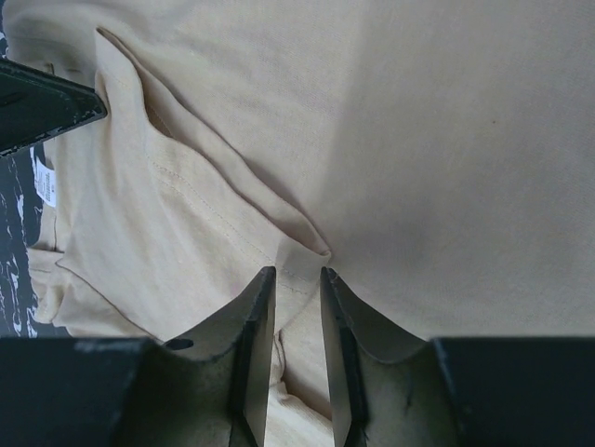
Question: If air were blown at the white care label at (44, 174) from the outside inward toward the photo's middle, which way would the white care label at (44, 174) be pushed, right or left?
a) right b) left
Answer: a

Question: For the cloth at (410, 140) to come early in a sideways sweep across the picture, which side should the sweep start on, right or left?
a) left b) right
Answer: b

Question: Suppose the photo fades out column by column, beginning on the left. Is the white care label at (44, 174) gone before the middle of the picture?
a) yes b) no
Answer: a

